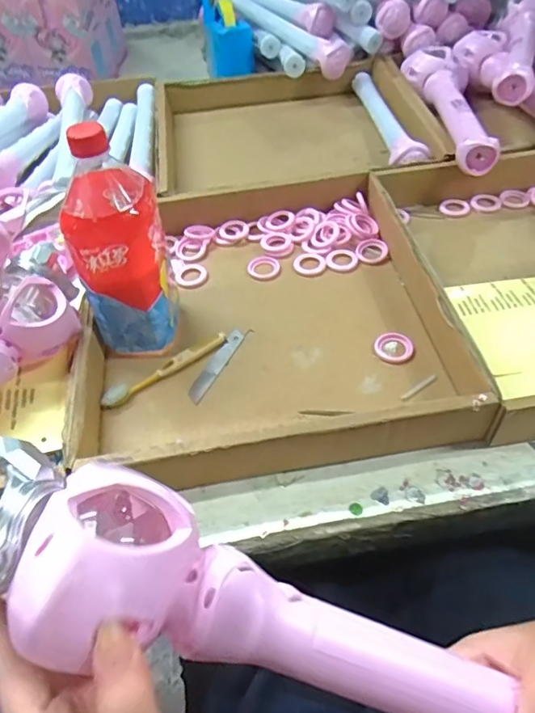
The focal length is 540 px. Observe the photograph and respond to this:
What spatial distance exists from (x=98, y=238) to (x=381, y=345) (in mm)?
287

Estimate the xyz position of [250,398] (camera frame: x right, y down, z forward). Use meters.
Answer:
(-0.016, 0.040, 0.511)

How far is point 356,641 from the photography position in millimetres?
270

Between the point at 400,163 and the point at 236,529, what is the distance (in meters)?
0.521

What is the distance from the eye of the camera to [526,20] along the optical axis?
840mm

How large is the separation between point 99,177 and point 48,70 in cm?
64.9

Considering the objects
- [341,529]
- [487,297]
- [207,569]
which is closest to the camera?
[207,569]

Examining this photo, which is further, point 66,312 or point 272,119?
point 272,119

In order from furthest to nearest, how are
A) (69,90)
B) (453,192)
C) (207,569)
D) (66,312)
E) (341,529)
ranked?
(69,90) → (453,192) → (66,312) → (341,529) → (207,569)

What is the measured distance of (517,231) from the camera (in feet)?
2.179

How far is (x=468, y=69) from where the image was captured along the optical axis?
849mm

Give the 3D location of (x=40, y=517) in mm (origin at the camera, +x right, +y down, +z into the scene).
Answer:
(-100, 71, 236)

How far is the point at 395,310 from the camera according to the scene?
582 mm

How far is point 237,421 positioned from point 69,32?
763 mm

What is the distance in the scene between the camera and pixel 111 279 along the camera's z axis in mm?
472

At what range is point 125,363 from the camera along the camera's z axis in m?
0.549

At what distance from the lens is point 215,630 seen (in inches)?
9.67

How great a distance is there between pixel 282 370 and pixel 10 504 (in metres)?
0.318

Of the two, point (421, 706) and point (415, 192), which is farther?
point (415, 192)

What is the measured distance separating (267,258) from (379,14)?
526 millimetres

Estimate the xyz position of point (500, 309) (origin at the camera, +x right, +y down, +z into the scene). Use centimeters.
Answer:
(24.2, -4.9, 55.9)

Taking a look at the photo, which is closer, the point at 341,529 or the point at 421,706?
the point at 421,706

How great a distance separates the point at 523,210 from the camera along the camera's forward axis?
0.691 meters
